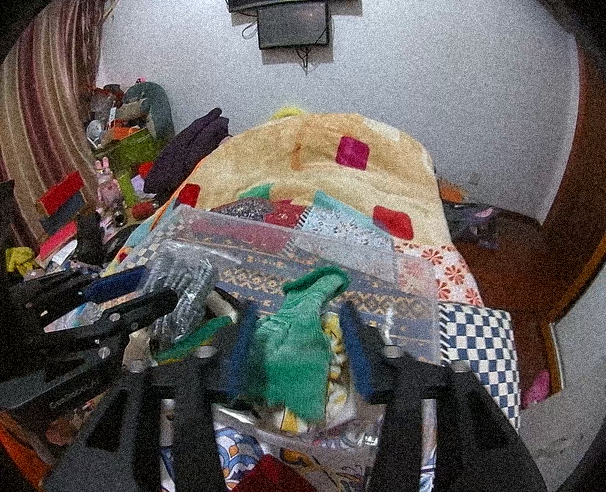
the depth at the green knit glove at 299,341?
11.8 centimeters.

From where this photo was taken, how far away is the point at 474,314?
21.3 centimeters.

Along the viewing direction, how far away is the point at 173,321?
14.6 centimeters.

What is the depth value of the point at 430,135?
114.3 centimeters.

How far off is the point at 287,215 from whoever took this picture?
36.9 centimeters.

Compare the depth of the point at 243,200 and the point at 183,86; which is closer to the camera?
The point at 243,200.

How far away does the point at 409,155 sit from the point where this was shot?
57.8 centimeters.

